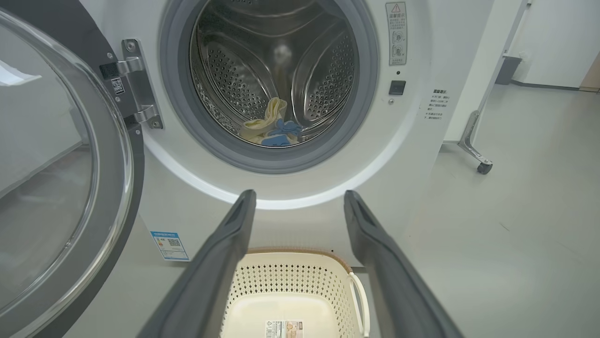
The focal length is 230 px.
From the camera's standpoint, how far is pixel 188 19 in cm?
31.2

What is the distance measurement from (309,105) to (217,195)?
35.5 cm

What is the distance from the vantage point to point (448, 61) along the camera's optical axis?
31.6 cm

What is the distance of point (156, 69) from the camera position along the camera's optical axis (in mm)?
346

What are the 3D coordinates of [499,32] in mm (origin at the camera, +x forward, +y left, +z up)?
(897, -823, 544)

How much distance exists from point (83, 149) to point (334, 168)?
37.4 cm

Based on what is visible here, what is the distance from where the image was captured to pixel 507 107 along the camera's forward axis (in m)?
1.93

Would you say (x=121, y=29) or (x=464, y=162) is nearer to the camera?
(x=121, y=29)

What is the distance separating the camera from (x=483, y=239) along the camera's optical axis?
0.71m

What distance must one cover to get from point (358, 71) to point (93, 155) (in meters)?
0.37

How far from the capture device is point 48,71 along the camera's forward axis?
0.21m

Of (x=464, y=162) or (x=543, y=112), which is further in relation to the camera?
(x=543, y=112)

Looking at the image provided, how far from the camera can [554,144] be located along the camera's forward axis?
4.322ft

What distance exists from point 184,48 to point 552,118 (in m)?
2.62

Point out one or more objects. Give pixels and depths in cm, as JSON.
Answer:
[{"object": "open door", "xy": [56, 178], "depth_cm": 23.8}]

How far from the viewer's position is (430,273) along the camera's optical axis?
603mm

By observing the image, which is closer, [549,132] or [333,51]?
[333,51]

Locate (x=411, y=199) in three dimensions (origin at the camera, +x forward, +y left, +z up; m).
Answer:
(0.455, -0.222, -0.070)
